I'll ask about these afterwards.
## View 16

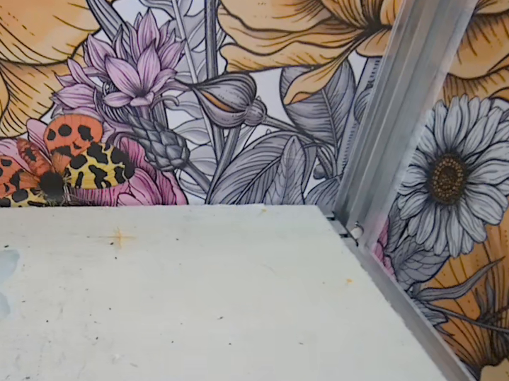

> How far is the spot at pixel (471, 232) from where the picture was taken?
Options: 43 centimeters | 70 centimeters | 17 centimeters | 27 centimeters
43 centimeters
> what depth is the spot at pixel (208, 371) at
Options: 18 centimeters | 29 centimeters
29 centimeters
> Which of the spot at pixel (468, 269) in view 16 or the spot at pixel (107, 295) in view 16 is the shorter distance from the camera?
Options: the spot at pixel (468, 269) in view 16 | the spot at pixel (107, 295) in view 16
the spot at pixel (107, 295) in view 16
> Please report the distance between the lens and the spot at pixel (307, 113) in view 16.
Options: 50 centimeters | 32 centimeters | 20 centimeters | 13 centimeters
50 centimeters
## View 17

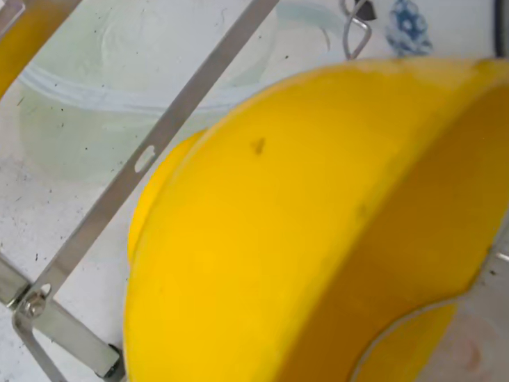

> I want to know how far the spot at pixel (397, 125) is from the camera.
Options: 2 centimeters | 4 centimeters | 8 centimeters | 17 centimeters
8 centimeters
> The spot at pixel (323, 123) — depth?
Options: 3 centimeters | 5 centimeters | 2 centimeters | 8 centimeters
8 centimeters
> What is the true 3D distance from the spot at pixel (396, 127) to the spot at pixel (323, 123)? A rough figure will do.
1 centimeter
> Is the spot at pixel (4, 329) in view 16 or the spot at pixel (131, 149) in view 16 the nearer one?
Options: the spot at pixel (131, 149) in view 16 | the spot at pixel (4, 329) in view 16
the spot at pixel (4, 329) in view 16
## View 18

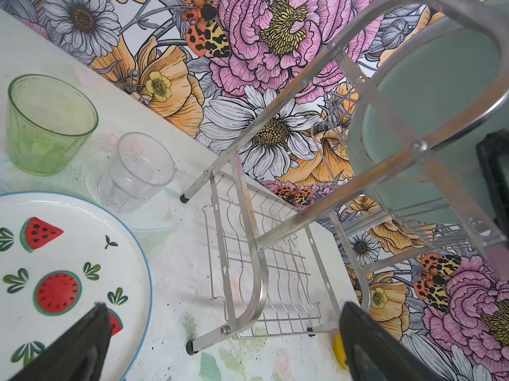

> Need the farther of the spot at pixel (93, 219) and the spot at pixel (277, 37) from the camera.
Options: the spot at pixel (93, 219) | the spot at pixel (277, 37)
the spot at pixel (277, 37)
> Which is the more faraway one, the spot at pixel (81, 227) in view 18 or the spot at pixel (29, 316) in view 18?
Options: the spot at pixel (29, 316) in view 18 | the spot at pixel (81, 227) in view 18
the spot at pixel (81, 227) in view 18
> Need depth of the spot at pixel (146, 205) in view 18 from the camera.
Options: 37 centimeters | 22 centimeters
37 centimeters
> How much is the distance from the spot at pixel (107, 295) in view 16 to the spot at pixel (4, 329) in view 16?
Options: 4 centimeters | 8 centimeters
8 centimeters
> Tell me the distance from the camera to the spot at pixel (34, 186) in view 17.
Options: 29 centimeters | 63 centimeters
29 centimeters
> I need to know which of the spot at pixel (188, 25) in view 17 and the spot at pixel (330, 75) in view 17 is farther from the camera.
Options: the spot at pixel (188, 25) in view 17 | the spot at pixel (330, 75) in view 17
the spot at pixel (188, 25) in view 17
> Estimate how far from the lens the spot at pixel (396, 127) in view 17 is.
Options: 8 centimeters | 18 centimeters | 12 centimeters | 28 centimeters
8 centimeters
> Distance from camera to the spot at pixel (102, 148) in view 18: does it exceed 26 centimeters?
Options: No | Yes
Yes
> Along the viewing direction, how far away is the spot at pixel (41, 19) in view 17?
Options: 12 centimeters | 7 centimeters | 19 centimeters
12 centimeters
